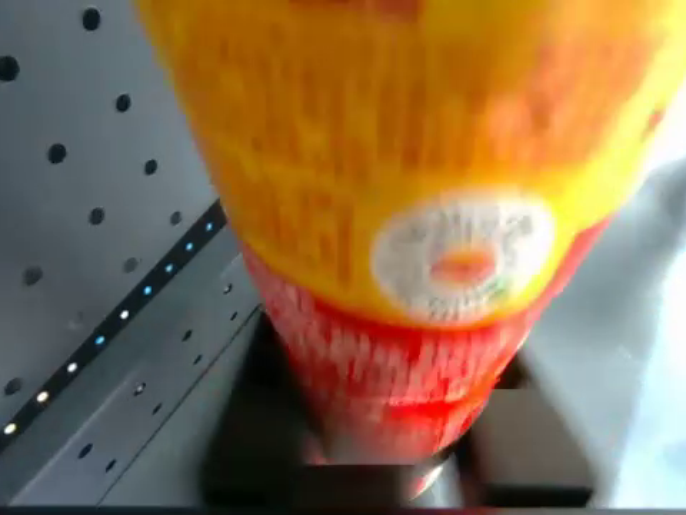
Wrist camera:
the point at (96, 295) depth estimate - 15.7 cm
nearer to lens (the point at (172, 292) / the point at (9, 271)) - the point at (9, 271)
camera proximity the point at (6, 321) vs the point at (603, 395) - the point at (6, 321)
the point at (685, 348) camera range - 24.1 cm
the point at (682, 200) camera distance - 30.7 cm
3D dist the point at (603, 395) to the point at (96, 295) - 22.7 cm
